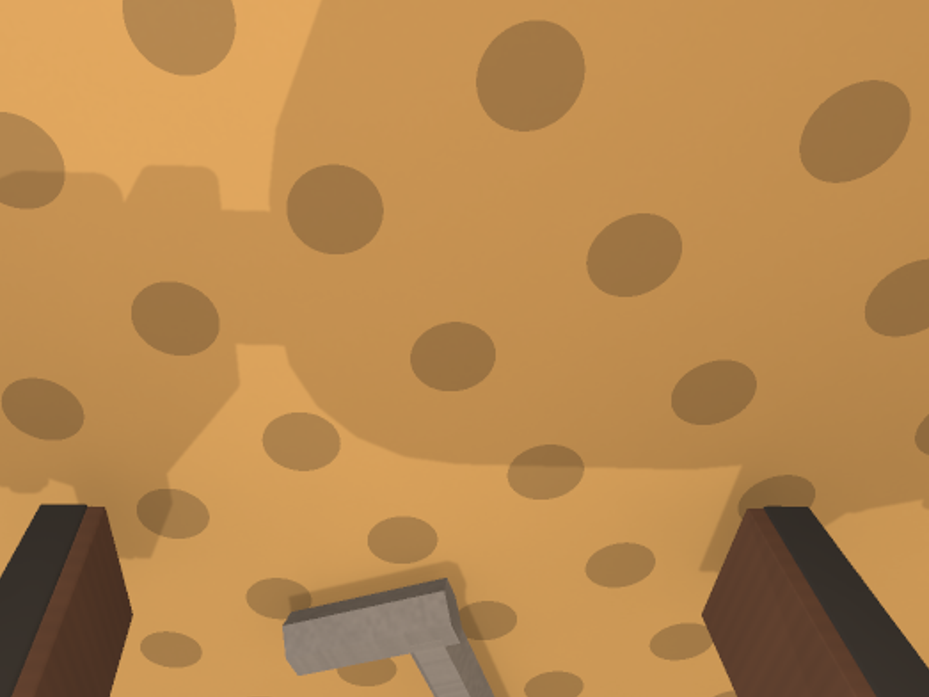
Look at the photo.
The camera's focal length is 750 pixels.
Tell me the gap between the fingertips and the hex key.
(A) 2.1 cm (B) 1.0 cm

A

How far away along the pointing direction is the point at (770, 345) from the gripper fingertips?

0.5 cm.

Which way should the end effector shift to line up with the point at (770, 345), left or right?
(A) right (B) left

A

